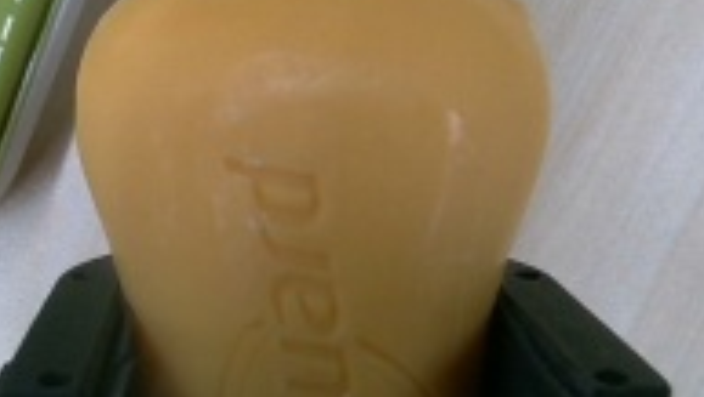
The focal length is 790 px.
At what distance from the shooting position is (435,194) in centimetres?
7.1

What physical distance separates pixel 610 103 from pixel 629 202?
0.02 m

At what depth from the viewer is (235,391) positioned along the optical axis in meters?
0.07

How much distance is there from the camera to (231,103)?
0.07 meters

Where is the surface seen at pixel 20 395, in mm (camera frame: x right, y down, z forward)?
(-28, 16, 61)

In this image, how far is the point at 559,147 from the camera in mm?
181

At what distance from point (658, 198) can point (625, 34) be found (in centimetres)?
3.6

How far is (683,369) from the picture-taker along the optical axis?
19.2 cm

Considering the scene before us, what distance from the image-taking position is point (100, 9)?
157mm

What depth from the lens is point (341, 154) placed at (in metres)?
0.07

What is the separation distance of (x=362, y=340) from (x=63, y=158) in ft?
0.35

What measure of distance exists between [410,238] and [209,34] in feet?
0.08

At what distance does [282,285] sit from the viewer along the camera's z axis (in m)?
0.07

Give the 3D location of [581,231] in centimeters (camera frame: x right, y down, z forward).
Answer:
(4.9, 0.8, 18.4)

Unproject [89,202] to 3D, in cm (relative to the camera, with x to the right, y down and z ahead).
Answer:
(-5.5, 0.1, 16.0)

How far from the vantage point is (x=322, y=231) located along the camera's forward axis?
0.226 feet
